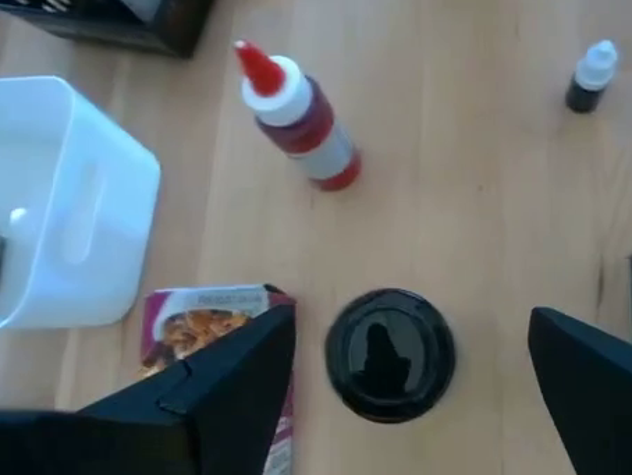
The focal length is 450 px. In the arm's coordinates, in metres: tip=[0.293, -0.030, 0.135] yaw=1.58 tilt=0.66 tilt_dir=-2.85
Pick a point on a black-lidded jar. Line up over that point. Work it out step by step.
Black-lidded jar: pixel (390, 355)
Going straight down, the gripper lands at: (426, 338)
Offset right in the picture ≈ -0.012 m
Offset up in the picture ≈ -0.005 m
Picture right, in the arm's axes = (cos(yaw), sin(yaw)) = (cos(1.58), sin(1.58)) = (-0.009, 1.000)
Picture up, in the arm's axes = (-sin(yaw), cos(yaw)) = (-1.000, -0.009)
Move = offset right · picture right + offset up · picture up = -0.012 · (-0.009, 1.000) + (-0.005) · (-1.000, -0.009) = (0.005, -0.012) m
Target = tip + move = (0.293, -0.030) + (0.005, -0.012) = (0.298, -0.042) m
Length of the move = √(0.005² + (-0.012)²) = 0.013 m
Lined up already (within 0.02 m)? 0.013 < 0.02, so yes
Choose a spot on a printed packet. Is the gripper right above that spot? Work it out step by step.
Printed packet: pixel (205, 326)
Going straight down, the gripper lands at: (426, 338)
Offset right in the picture ≈ -0.121 m
Offset up in the picture ≈ 0.014 m
Picture right, in the arm's axes = (cos(yaw), sin(yaw)) = (cos(1.58), sin(1.58)) = (-0.009, 1.000)
Picture up, in the arm's axes = (-sin(yaw), cos(yaw)) = (-1.000, -0.009)
Move = offset right · picture right + offset up · picture up = -0.121 · (-0.009, 1.000) + 0.014 · (-1.000, -0.009) = (-0.013, -0.121) m
Target = tip + move = (0.293, -0.030) + (-0.013, -0.121) = (0.280, -0.151) m
Length of the move = √((-0.013)² + (-0.121)²) = 0.122 m
Lined up (within 0.02 m)? 0.122 ≥ 0.02, so no
